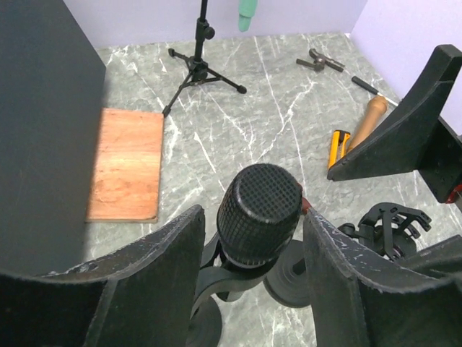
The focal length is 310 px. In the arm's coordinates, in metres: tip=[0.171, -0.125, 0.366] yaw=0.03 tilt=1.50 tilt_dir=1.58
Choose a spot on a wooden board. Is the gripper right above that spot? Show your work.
Wooden board: at (124, 194)
Where the gripper would land: (254, 212)
Offset right in the picture: about -0.128 m
Offset up in the picture: about 0.184 m
Picture right, in the arm's axes = (cos(yaw), sin(yaw)) = (cos(0.03), sin(0.03)) = (1.000, 0.030)
Picture up, in the arm's axes = (-sin(yaw), cos(yaw)) = (-0.030, 1.000)
Move = offset right * picture right + offset up * picture up = -0.128 * (1.000, 0.030) + 0.184 * (-0.030, 1.000) = (-0.134, 0.180) m
New position = tip + move = (0.171, -0.125) + (-0.134, 0.180) = (0.037, 0.055) m
Distance to move = sqrt((-0.134)^2 + 0.180^2) = 0.224 m
Lined up (within 0.02 m)? 0.224 >= 0.02, so no
